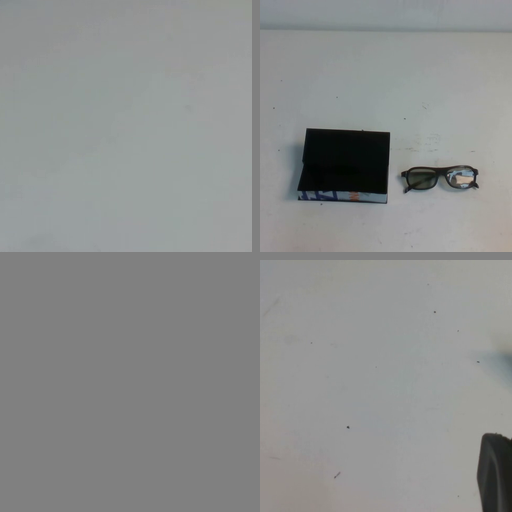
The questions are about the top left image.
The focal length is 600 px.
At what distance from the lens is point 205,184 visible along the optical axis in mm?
405

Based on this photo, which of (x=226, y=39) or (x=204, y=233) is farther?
(x=226, y=39)

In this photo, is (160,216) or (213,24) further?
(213,24)

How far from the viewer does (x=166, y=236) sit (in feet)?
1.246

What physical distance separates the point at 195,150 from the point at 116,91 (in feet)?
0.428

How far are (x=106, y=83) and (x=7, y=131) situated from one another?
10.2 centimetres

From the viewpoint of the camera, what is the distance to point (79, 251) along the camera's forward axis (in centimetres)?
39.6

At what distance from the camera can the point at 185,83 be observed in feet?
1.687

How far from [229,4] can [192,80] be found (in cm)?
12.1

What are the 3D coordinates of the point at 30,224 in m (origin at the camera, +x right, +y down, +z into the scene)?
(-0.070, 0.072, 0.436)

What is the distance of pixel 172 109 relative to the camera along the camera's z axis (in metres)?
0.490

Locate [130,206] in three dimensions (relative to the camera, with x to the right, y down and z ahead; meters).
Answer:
(0.003, 0.055, 0.414)

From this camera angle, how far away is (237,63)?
50.9 centimetres

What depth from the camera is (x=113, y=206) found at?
1.379 ft

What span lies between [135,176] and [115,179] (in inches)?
0.63

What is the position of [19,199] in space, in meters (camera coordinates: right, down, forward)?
(-0.083, 0.057, 0.466)

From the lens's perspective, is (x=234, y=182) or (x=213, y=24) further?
(x=213, y=24)

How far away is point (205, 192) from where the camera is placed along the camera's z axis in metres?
0.399

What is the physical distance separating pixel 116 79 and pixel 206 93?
0.339 ft

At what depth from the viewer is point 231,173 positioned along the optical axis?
0.405 metres
